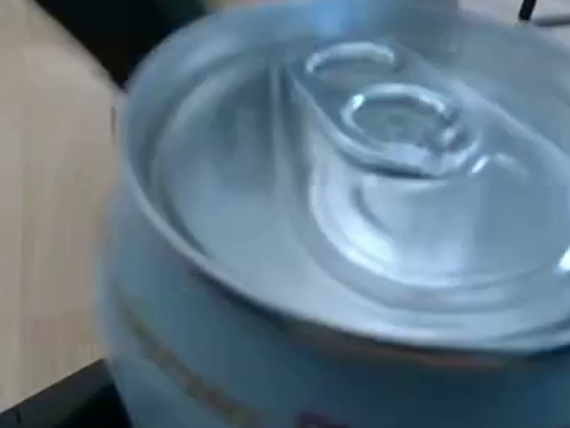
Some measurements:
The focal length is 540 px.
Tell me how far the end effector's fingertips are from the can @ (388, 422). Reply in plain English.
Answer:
The can @ (388, 422) is 0.05m away.
